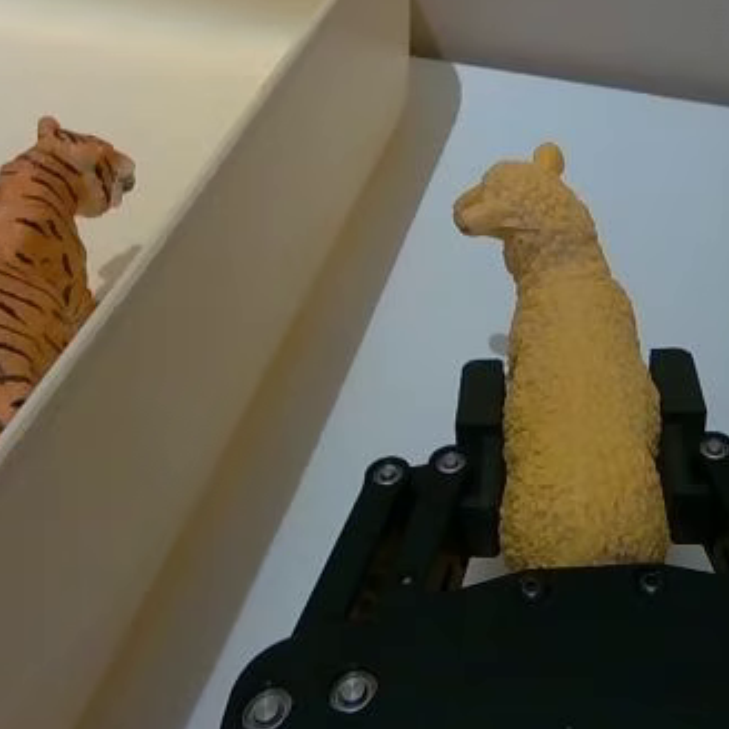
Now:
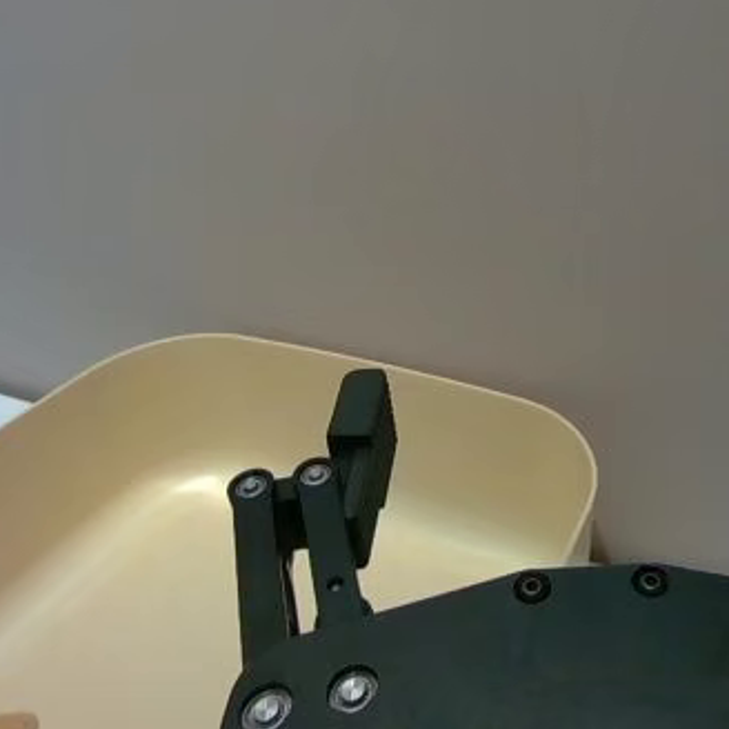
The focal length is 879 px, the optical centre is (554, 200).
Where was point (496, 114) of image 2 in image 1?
out of view
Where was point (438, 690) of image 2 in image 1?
on the gripper
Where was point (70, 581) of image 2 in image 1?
out of view
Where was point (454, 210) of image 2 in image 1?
out of view
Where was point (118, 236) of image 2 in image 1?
out of view
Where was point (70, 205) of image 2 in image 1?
out of view
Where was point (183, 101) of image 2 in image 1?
out of view
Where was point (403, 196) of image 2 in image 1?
out of view
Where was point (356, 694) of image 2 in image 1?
on the gripper
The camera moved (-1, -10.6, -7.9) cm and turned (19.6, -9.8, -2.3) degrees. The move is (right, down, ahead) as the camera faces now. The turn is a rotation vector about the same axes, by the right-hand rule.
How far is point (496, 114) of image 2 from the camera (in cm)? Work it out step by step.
Match in image 1: out of view, so can't triangulate
Depth by eye ≈ 32.1 cm
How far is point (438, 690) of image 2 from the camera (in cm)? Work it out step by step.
Match in image 1: it moves with the camera, so can't triangulate
Depth by eye ≈ 10.2 cm
